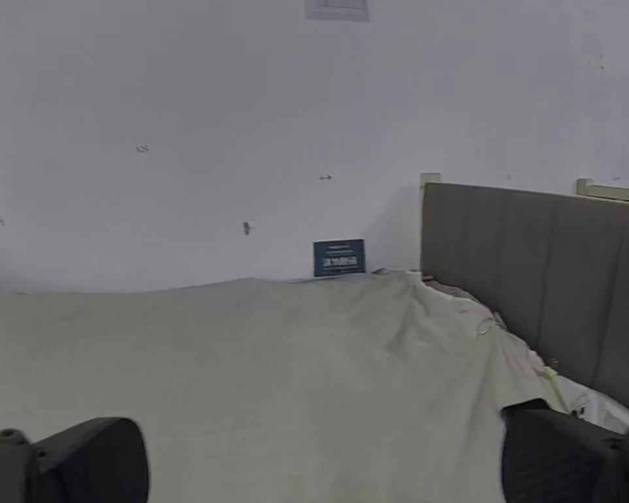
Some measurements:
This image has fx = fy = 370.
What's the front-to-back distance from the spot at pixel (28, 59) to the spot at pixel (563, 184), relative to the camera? 14.8in
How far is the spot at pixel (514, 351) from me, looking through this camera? 22.8in
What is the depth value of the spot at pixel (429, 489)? 14.1in
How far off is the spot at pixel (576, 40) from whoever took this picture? 47.9in
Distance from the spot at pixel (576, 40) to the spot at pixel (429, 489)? 72.2in
